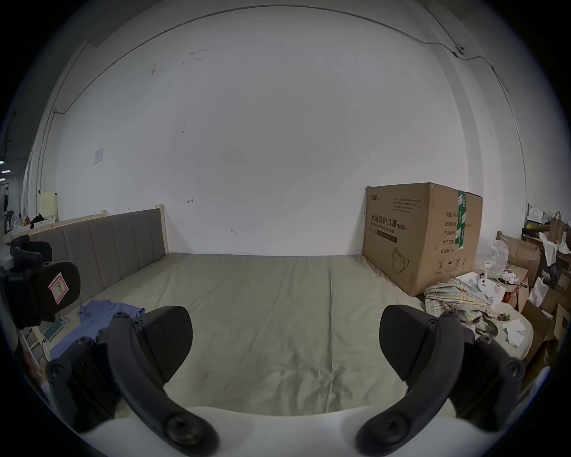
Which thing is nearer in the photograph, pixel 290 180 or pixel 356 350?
pixel 356 350

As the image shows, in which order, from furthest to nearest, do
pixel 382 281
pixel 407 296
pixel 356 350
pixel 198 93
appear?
pixel 198 93 → pixel 382 281 → pixel 407 296 → pixel 356 350

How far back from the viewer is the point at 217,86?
91.7 cm

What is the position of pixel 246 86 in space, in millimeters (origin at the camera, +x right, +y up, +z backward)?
(-288, 1040, -932)

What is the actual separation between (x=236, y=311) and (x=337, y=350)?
362 mm

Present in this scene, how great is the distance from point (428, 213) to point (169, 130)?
5.564 feet

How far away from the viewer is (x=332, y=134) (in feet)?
3.331

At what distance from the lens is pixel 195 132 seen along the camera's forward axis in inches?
39.01

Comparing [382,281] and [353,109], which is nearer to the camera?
[382,281]

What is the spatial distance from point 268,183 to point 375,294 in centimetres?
89.0

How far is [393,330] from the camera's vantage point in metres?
0.068

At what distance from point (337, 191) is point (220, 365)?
1111 millimetres

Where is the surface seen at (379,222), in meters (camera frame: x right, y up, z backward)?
(0.578, 0.035, -0.939)

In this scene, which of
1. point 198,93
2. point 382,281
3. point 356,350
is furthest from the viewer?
point 198,93

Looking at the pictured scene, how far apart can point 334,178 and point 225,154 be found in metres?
0.755

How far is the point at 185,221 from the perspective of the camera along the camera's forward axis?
3.649ft

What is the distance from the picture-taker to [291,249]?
1.164 metres

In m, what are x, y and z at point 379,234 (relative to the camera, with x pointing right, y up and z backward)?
(0.574, -0.034, -0.936)

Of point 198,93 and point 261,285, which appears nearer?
point 261,285

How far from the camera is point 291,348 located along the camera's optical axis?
0.385m

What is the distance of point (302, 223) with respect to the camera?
44.61 inches

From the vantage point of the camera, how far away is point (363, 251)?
1157mm

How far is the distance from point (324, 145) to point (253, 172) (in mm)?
510
